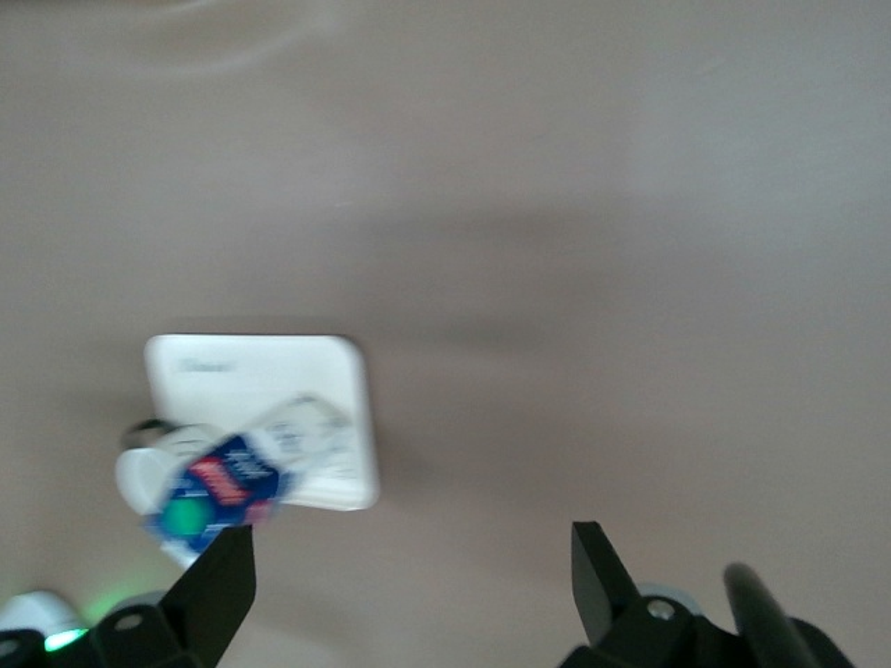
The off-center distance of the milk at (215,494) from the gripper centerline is 199 mm left.
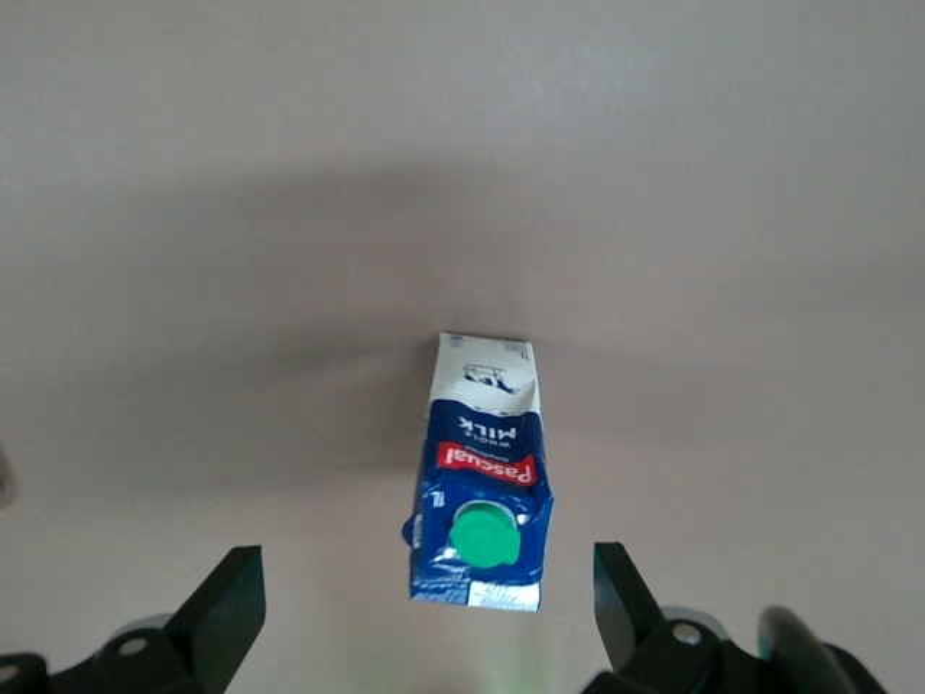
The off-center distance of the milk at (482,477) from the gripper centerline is 21 mm right.
